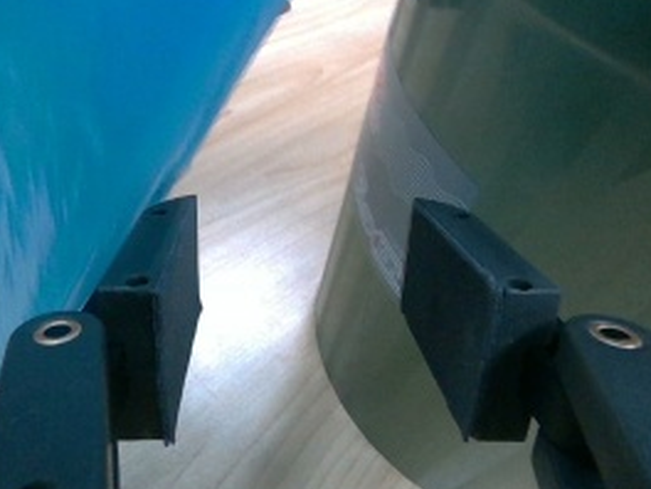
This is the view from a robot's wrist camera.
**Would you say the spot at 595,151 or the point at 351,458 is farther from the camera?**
The point at 351,458.

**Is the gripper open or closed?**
It's open.

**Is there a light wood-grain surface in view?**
Yes, there is.

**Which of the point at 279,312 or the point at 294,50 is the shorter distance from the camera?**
The point at 279,312.

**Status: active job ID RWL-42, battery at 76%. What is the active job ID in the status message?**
The active job ID is RWL-42.

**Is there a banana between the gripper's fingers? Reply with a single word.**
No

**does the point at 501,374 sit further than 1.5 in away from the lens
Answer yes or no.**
Yes.

